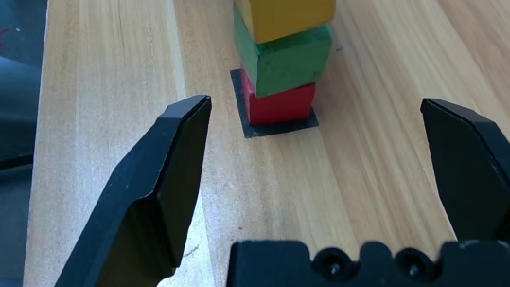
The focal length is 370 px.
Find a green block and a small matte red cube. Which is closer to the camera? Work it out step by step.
Green block: pixel (289, 62), depth ≈ 18.8 cm
Small matte red cube: pixel (289, 105), depth ≈ 22.9 cm
Depths: 18.8 < 22.9
Closer to the camera: green block
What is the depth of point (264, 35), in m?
0.159
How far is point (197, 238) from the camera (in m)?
0.202
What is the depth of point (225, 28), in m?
0.282
